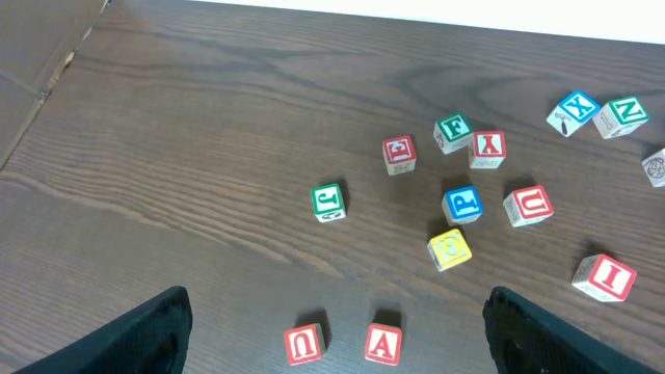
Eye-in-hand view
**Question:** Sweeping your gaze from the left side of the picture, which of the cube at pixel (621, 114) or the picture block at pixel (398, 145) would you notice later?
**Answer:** the cube

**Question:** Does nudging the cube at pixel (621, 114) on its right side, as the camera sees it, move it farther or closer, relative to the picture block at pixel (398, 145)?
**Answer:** closer

